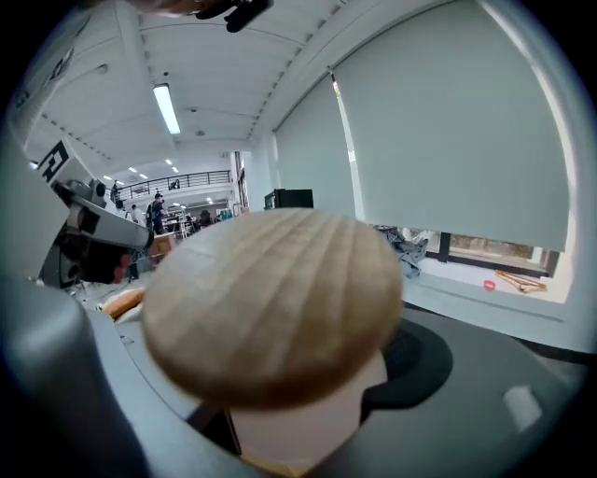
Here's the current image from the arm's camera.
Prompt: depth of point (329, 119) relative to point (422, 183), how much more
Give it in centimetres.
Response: Around 58 cm deeper.

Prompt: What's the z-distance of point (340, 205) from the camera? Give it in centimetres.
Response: Close to 165 cm.

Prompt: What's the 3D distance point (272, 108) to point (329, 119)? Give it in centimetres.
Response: My estimate is 132 cm.

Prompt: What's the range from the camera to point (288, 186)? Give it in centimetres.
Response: The depth is 260 cm.

